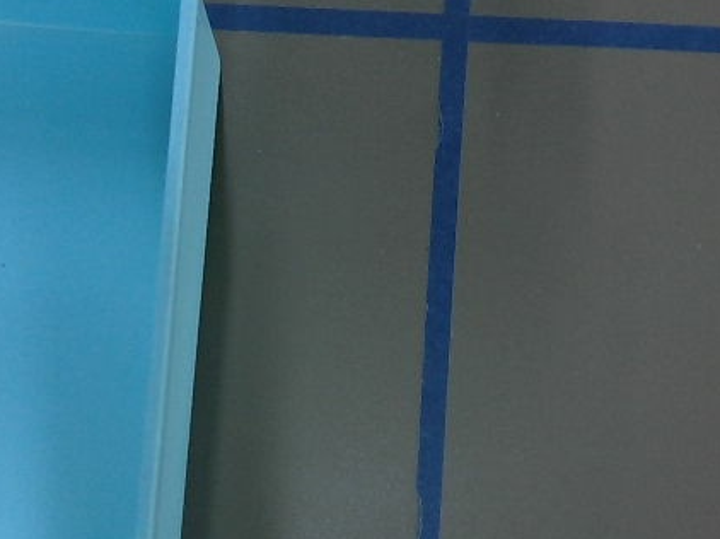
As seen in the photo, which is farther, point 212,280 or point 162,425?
point 212,280

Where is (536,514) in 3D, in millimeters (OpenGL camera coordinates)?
(70, -97, -326)

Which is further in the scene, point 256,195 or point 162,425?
point 256,195

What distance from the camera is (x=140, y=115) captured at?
0.305 m

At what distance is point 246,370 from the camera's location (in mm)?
317

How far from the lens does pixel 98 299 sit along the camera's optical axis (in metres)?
0.310

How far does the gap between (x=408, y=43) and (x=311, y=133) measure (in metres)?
0.053

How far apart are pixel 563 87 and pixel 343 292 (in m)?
0.119

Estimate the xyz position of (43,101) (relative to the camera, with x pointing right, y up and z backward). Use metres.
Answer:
(-0.125, 0.066, -0.302)

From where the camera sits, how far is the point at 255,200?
31.1 centimetres

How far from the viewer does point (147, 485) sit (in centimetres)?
21.5

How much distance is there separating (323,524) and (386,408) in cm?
5.3

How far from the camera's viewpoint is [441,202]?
314mm

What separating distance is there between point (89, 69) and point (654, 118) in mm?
224

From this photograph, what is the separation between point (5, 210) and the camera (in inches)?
12.02

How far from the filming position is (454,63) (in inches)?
12.20

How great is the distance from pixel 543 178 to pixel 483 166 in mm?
24

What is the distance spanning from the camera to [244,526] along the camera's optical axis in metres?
0.322

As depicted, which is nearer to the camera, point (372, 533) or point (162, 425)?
point (162, 425)

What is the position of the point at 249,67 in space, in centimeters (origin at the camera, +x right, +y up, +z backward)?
(-4.4, 8.0, -30.7)

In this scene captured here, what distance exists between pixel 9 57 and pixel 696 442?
0.313 meters
